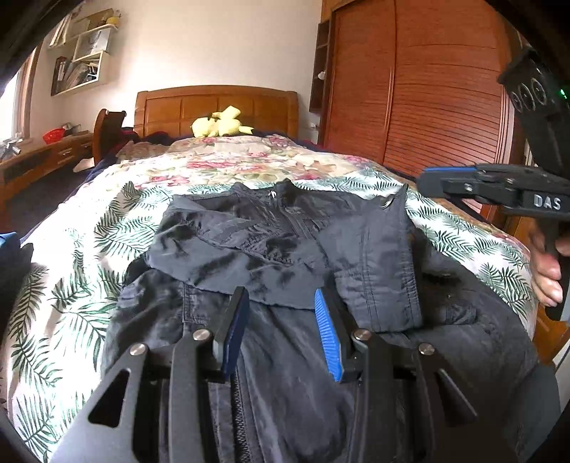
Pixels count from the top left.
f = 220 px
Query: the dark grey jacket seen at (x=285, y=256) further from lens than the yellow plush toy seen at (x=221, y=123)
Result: no
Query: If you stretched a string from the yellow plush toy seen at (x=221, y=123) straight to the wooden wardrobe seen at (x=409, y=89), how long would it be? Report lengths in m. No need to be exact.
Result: 1.3 m
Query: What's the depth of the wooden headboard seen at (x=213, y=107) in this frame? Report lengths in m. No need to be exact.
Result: 1.5 m
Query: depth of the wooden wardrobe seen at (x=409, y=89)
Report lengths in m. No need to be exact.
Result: 0.8 m
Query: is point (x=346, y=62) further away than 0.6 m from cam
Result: yes
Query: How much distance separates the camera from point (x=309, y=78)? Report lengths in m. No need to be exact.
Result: 1.7 m
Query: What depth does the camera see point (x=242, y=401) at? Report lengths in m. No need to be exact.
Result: 0.1 m
